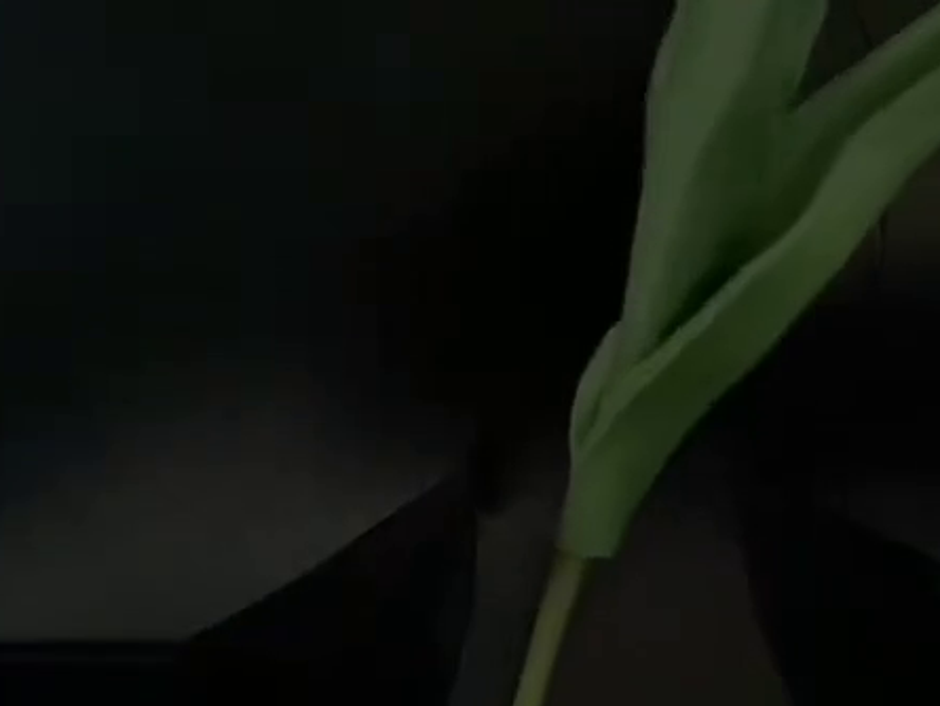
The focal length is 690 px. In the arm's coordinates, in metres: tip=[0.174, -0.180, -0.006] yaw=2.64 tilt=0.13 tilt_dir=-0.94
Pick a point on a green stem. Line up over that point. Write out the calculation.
Green stem: pixel (571, 567)
Spot straight below the gripper: (618, 500)
Error right in the picture: about -0.007 m
Error up in the picture: about -0.012 m
Picture right, in the arm's axes = (cos(yaw), sin(yaw)) = (cos(2.64), sin(2.64)) = (-0.877, 0.481)
Picture up, in the arm's axes = (-sin(yaw), cos(yaw)) = (-0.481, -0.877)
Move = error right * picture right + error up * picture up = -0.007 * (-0.877, 0.481) + (-0.012) * (-0.481, -0.877) = (0.012, 0.007) m
Goal = tip + move = (0.174, -0.180) + (0.012, 0.007) = (0.186, -0.173) m
Distance to move = sqrt(0.012^2 + 0.007^2) = 0.014 m
Lined up before moving (within 0.02 m)? 0.014 < 0.02, so yes
